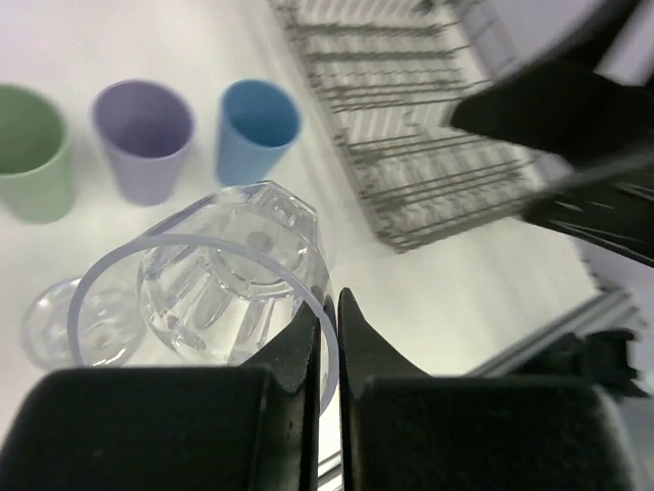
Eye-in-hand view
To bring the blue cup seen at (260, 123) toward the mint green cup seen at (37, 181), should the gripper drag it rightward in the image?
no
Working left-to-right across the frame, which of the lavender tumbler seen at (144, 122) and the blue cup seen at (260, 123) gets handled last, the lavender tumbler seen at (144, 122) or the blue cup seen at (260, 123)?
the blue cup
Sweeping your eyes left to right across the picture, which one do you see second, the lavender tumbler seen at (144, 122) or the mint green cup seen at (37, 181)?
the lavender tumbler
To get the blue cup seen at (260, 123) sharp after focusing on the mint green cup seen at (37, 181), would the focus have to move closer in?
no
